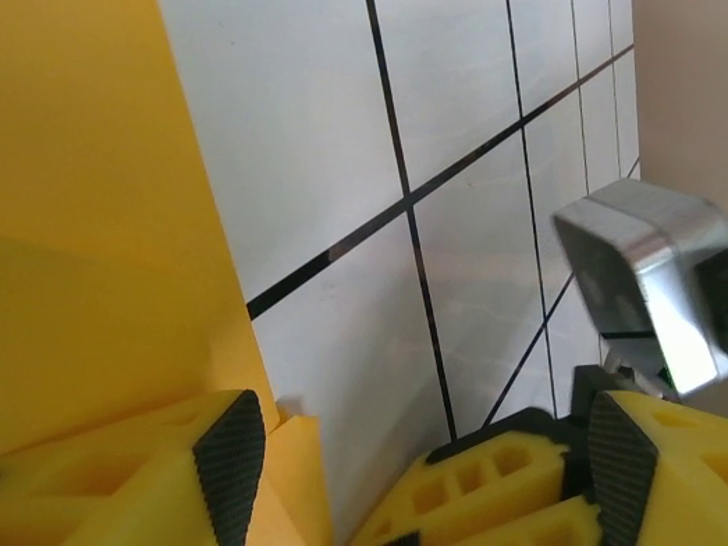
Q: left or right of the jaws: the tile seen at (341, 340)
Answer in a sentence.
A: To line up with the tile seen at (341, 340), the gripper must shift left.
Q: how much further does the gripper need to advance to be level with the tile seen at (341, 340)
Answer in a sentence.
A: The approach depth from the fingertips to the tile seen at (341, 340) is about 39mm.
